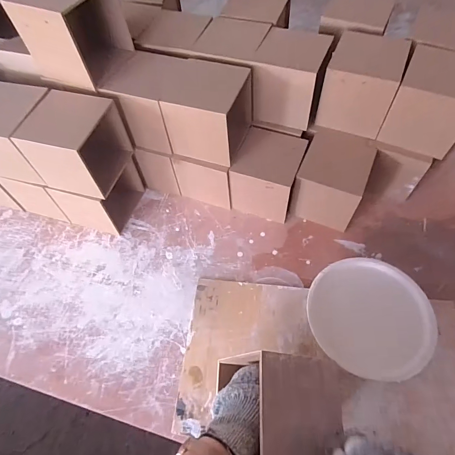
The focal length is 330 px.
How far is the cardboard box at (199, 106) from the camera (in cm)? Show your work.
Edge pixels: (204, 60), (204, 162)
Real size ≈ 16.5 cm
Size in the image = 162 - 60 = 102 px
Depth = focal length × real size / size in the image = 330 × 16.5 / 102 = 53.4 cm
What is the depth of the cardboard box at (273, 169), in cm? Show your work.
Edge pixels: (276, 132), (252, 214)
Real size ≈ 15.9 cm
Size in the image = √((276 - 252)² + (214 - 132)²) = 85 px
Depth = focal length × real size / size in the image = 330 × 15.9 / 85 = 61.7 cm
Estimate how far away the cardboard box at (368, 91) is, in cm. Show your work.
Edge pixels: (374, 35), (349, 133)
Real size ≈ 17.2 cm
Size in the image = √((374 - 349)² + (133 - 35)²) = 101 px
Depth = focal length × real size / size in the image = 330 × 17.2 / 101 = 56.2 cm
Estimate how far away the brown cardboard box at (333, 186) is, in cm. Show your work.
Edge pixels: (347, 133), (317, 223)
Real size ≈ 17.1 cm
Size in the image = √((347 - 317)² + (223 - 133)²) = 95 px
Depth = focal length × real size / size in the image = 330 × 17.1 / 95 = 59.4 cm
